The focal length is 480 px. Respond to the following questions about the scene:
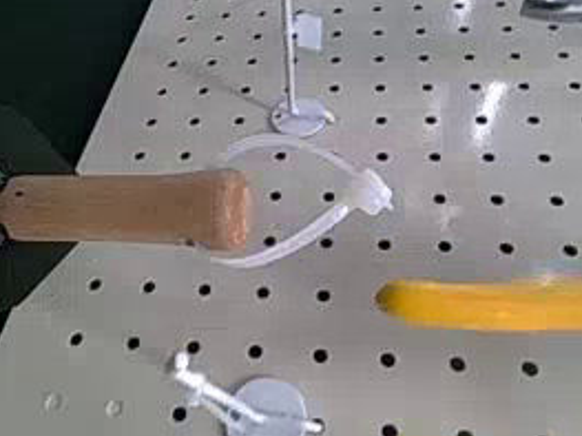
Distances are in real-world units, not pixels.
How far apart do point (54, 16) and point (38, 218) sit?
40.1 cm

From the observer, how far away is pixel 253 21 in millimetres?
359

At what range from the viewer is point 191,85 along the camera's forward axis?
0.32 meters

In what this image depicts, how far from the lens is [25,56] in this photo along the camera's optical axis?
39.6cm

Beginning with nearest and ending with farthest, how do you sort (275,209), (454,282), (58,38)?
(454,282)
(275,209)
(58,38)

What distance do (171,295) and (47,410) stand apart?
7.2 cm

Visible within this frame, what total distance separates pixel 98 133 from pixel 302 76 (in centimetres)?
13.8

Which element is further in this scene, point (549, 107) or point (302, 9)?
point (302, 9)

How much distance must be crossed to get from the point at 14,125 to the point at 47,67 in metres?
0.32

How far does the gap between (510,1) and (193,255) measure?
0.29 meters

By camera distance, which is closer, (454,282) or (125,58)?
(454,282)

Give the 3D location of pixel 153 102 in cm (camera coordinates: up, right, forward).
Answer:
(7.8, -9.2, 31.7)

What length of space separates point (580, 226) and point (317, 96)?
164 millimetres

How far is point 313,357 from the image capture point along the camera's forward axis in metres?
0.21

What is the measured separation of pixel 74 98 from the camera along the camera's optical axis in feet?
1.18

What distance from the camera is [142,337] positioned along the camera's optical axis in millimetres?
222

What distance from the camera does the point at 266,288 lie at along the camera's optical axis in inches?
9.18

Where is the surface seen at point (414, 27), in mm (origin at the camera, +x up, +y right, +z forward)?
(135, 87, 338)

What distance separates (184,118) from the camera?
30.5cm

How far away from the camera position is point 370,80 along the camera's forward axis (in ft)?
1.02

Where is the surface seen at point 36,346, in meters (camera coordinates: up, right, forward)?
(-0.061, -0.121, 0.224)

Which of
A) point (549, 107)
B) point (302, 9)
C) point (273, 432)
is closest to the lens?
point (273, 432)

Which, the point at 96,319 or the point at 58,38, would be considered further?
the point at 58,38
